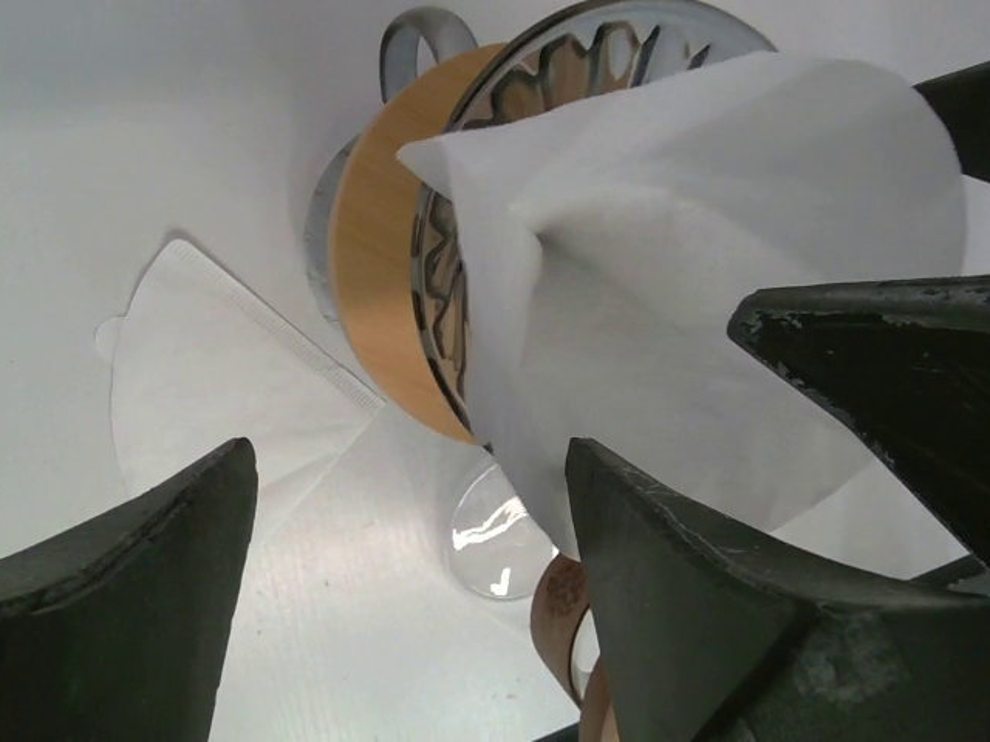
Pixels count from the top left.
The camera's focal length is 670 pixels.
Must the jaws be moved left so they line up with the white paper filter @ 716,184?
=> Nope
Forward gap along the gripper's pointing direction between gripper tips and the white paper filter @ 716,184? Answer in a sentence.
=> The white paper filter @ 716,184 is 3.0 centimeters ahead.
